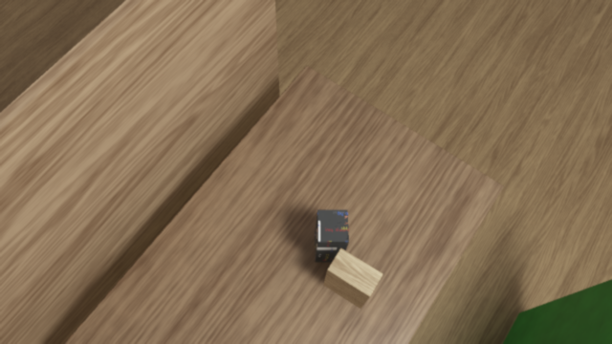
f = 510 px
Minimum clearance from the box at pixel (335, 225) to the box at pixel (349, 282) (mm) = 8 mm
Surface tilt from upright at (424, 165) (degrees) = 90°
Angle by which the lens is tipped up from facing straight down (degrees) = 23°
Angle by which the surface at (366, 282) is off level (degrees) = 0°
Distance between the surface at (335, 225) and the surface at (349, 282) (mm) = 111 mm
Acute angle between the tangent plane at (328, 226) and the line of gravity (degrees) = 90°
